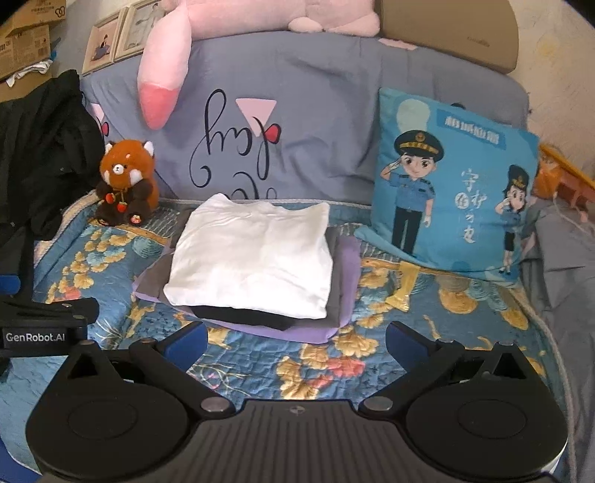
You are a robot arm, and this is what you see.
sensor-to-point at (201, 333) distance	5 in
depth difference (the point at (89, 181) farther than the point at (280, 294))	12 in
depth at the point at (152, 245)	23 in
